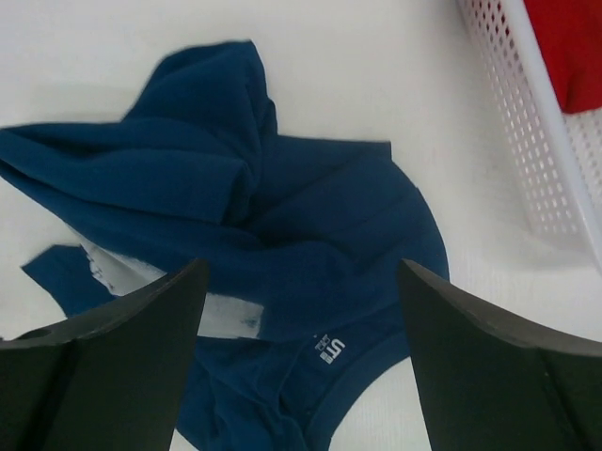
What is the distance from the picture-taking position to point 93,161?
0.262m

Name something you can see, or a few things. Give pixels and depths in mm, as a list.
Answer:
- basket (527, 141): 298 mm

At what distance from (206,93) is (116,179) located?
0.108 metres

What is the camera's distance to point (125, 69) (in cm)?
34.0

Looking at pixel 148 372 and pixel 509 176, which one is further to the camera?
pixel 509 176

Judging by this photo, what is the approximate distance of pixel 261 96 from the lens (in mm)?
324

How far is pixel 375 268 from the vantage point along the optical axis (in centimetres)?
31.2

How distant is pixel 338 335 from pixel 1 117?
0.361 meters

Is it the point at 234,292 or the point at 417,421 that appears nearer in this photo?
the point at 234,292

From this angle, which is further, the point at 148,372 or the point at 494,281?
the point at 494,281

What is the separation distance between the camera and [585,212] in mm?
237

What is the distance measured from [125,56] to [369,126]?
238 millimetres

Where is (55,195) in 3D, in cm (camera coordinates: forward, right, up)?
(26.5, -18.0, 2.5)

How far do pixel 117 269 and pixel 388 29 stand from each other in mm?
329

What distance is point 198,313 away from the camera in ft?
0.456

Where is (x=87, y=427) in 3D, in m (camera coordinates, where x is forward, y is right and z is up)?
(0.072, -0.042, -0.039)

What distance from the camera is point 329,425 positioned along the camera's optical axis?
0.314 metres

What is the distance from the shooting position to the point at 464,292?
10.7 centimetres
